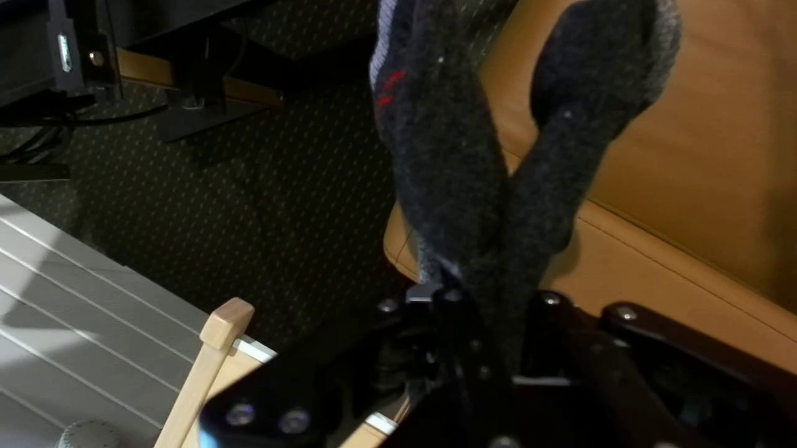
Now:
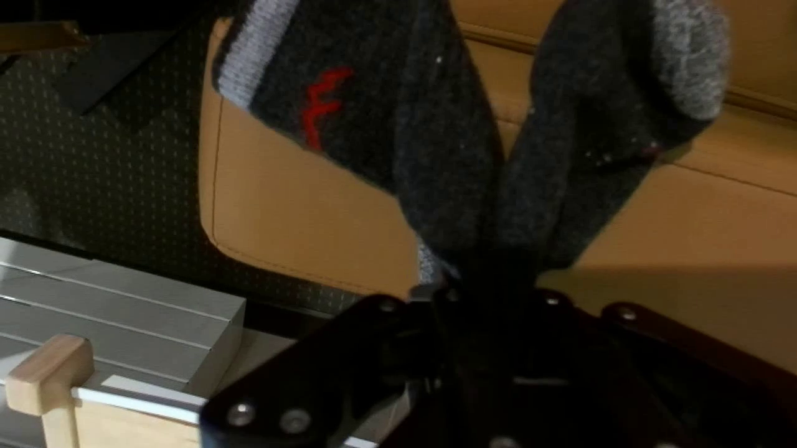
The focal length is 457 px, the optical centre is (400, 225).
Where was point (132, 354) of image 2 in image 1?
[144, 361]
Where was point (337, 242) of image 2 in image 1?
hidden
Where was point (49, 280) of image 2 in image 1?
[82, 274]
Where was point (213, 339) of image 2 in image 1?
hidden
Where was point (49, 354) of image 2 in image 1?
[234, 308]
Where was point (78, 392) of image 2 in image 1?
[239, 342]
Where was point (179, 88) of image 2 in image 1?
[255, 144]
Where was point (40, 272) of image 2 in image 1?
[75, 265]
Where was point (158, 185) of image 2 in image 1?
[200, 218]
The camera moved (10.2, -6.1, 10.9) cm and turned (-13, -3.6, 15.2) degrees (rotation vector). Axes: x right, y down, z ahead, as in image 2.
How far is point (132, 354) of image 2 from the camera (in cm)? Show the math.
Match in image 1: (144, 361)
Lens distortion: small
Corrected for the turn = (144, 361) rotated by (13, 3.6, -15.2) degrees = (220, 305)
Disparity in x = 220 − 132 = 88 px
Pixels from centre = 220 − 400 = -180 px
Depth = (focal length × move right − pixels from centre × move ahead) ÷ disparity = (457 × 10.2 − (-180) × 10.9) ÷ 88 = (4661.4 − (-1962)) ÷ 88 = 6623.4 ÷ 88 = 75.3 cm
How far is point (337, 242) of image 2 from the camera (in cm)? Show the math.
Match in image 1: hidden, so can't triangulate
Depth ≈ 20.9 cm
